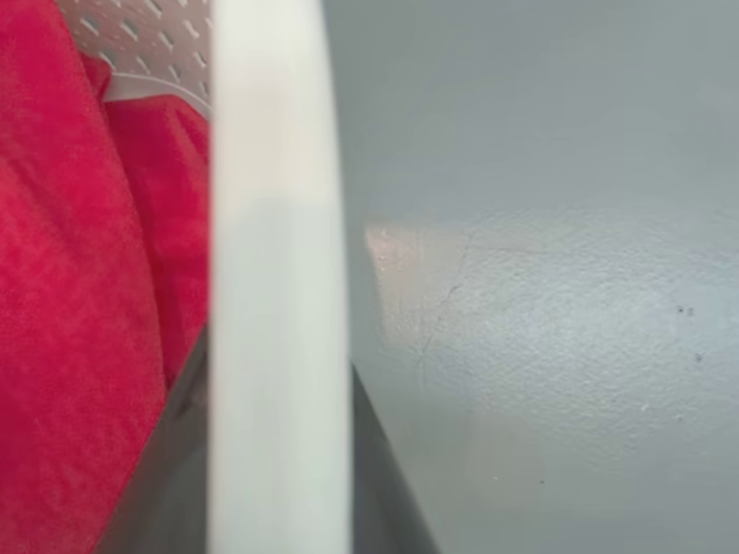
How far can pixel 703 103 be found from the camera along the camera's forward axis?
215 millimetres

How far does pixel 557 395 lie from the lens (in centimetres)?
18.6

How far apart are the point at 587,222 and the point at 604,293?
2.3 centimetres

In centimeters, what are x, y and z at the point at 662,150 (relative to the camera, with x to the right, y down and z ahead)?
(9.1, -3.9, 21.2)

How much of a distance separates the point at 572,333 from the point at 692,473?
0.051m

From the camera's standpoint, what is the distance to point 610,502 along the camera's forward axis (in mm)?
184

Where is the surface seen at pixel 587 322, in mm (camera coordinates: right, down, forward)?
(62, 13, 191)

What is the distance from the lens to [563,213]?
0.200 metres

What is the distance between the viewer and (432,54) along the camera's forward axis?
0.203 metres

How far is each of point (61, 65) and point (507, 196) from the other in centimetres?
12.8

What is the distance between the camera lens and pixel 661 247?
20.3 cm

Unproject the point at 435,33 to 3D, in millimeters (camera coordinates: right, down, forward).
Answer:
(20, -76, 206)

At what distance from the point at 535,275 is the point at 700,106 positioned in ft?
0.261

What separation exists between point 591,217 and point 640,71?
5.4 cm

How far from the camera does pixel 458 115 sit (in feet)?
0.660

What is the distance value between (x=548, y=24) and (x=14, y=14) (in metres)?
0.159

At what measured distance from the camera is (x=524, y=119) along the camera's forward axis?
0.676 feet

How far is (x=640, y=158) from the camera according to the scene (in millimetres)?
211
